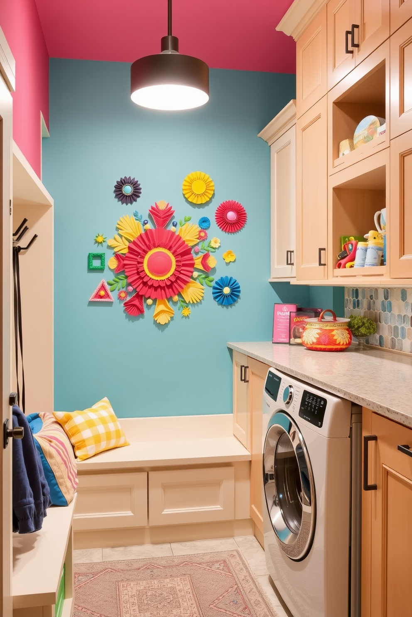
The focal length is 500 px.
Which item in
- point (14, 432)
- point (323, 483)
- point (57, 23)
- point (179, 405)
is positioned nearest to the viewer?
point (14, 432)

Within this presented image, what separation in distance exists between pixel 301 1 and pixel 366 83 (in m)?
0.63

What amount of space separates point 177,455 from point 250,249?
139cm

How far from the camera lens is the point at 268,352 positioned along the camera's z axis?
2.68m

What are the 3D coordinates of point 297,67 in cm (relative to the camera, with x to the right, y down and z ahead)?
(49, -129, 267)

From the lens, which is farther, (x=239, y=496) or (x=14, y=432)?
(x=239, y=496)

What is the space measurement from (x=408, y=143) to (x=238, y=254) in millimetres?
1659

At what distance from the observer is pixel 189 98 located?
216cm

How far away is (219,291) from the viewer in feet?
10.6

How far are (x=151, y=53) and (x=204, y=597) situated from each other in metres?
2.92

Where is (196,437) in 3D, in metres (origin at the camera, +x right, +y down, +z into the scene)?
(-0.06, 0.83, 3.21)

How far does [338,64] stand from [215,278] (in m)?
1.46

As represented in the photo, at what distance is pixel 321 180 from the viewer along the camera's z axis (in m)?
2.43

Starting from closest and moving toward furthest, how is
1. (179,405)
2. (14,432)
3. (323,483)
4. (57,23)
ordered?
1. (14,432)
2. (323,483)
3. (57,23)
4. (179,405)

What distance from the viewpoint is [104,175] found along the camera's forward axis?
10.2 ft

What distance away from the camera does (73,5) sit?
2.49 m

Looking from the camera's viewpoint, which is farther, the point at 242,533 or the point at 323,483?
the point at 242,533

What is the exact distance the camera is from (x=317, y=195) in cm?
248

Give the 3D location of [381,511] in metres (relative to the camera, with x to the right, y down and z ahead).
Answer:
(0.51, 0.59, 1.44)

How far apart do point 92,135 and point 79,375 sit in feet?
4.88

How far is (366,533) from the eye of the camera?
5.02ft

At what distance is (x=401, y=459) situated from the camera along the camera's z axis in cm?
133

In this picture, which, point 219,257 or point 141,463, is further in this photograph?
point 219,257
